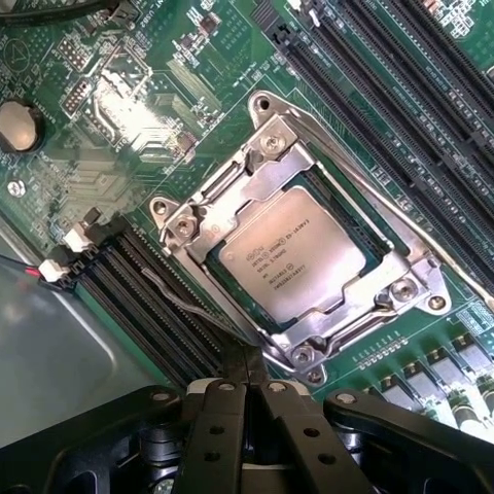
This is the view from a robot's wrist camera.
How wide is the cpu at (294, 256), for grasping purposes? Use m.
0.046 metres
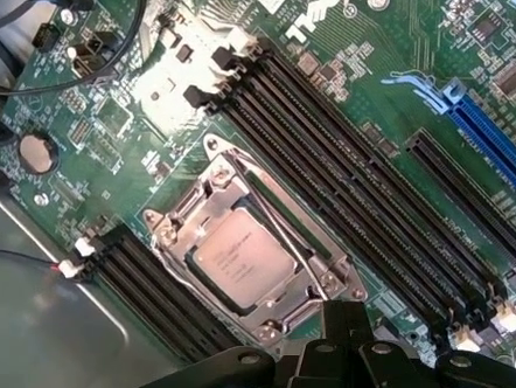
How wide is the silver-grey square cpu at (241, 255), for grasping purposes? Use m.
0.039 metres
